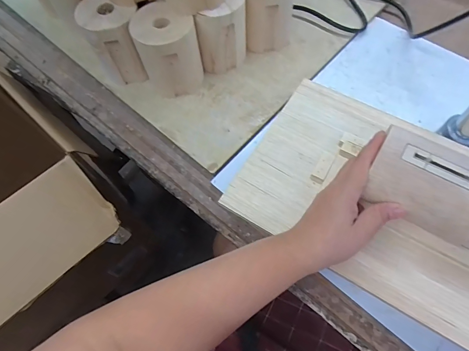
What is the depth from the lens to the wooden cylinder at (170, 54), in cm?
43.9
